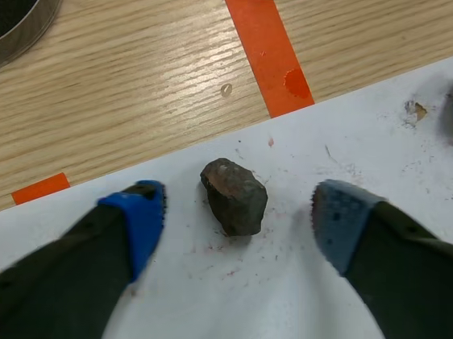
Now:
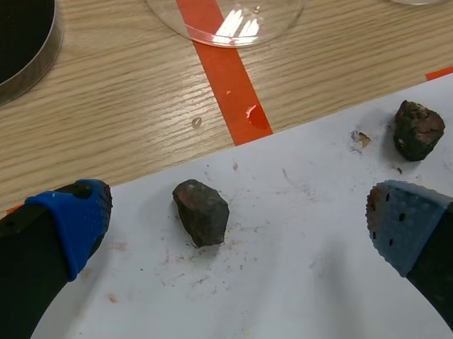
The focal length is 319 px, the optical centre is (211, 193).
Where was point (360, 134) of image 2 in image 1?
[416, 105]
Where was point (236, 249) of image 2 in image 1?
[271, 237]
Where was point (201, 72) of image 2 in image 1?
[231, 28]
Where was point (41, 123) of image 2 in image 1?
[45, 90]
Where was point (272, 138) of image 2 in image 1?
[313, 109]
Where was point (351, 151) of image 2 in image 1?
[404, 125]
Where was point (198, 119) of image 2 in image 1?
[228, 86]
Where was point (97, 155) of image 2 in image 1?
[112, 128]
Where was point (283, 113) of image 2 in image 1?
[327, 78]
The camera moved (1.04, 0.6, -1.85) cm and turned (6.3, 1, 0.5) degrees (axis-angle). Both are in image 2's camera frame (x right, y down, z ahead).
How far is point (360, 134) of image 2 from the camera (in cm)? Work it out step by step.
Match in image 1: (416, 105)
Lens distortion: small
With the camera's turn undone = (416, 105) rotated by (-6.3, -1, -0.5) degrees = (403, 141)
Parallax in x = 403 − 360 = 43 px
Pixels from centre = 403 − 211 = 192 px
Depth = (focal length × move right − pixels from centre × move ahead) ÷ parallax = (319 × 1.04 − 192 × (-1.85)) ÷ 43 = (331.76 − (-355.2)) ÷ 43 = 686.96 ÷ 43 = 16.0 cm
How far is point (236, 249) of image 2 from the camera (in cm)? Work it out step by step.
Match in image 1: (271, 237)
Lens distortion: small
With the camera's turn undone = (271, 237) rotated by (-6.3, -1, -0.5) degrees = (267, 273)
Parallax in x = 267 − 236 = 31 px
Pixels from centre = 267 − 211 = 56 px
Depth = (focal length × move right − pixels from centre × move ahead) ÷ parallax = (319 × 1.04 − 56 × (-1.85)) ÷ 31 = (331.76 − (-103.6)) ÷ 31 = 435.36 ÷ 31 = 14.0 cm
